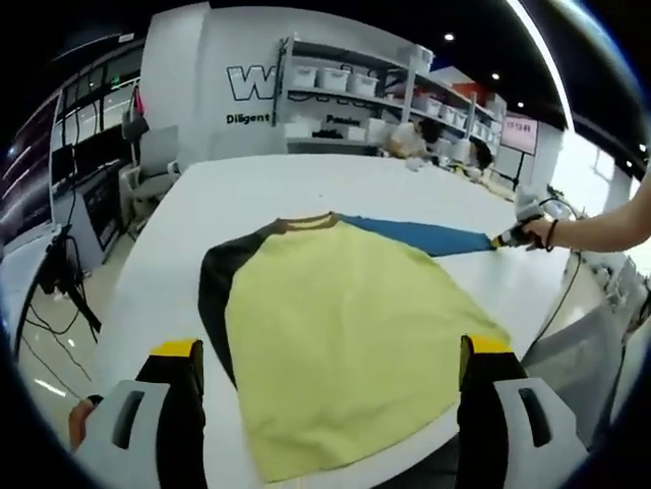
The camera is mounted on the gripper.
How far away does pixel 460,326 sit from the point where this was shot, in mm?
around 260 mm
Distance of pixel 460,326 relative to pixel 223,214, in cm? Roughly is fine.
around 53 cm
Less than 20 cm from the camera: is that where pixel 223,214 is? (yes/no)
no
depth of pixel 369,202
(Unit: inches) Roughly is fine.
around 24 in
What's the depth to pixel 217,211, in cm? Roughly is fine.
around 47 cm
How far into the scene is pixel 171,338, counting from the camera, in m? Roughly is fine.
around 0.20 m
